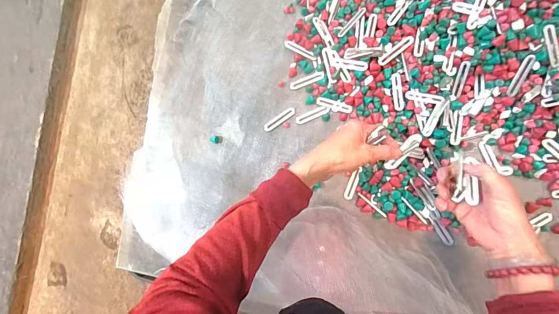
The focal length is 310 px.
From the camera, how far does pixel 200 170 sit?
54.2 cm

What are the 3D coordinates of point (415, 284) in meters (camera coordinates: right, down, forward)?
(0.161, 0.151, 0.367)

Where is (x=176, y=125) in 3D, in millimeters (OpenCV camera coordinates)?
(-181, -56, 548)

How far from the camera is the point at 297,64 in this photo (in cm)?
52.7

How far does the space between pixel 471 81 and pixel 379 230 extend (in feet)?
0.862

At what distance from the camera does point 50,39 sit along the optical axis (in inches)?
29.08

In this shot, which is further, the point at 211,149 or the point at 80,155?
the point at 80,155

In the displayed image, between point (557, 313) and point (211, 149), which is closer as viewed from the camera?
point (557, 313)

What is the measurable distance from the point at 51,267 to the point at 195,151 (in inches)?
21.32

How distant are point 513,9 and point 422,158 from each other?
0.754ft

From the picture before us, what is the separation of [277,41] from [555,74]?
0.408m

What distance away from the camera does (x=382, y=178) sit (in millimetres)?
492

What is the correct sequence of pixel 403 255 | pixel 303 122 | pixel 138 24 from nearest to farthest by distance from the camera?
pixel 403 255, pixel 303 122, pixel 138 24

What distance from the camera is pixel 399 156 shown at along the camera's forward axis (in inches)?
16.22

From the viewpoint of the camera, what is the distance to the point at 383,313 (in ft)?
1.240

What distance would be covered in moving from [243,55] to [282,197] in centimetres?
29.9

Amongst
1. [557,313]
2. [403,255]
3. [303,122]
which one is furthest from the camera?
[303,122]

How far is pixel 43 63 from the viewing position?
2.431ft

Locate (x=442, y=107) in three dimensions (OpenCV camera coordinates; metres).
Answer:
(0.250, -0.077, 0.478)

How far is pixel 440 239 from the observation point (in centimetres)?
48.4

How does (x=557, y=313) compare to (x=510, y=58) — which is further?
(x=510, y=58)

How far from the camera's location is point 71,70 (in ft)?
2.501

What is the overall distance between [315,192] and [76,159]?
60.9 centimetres
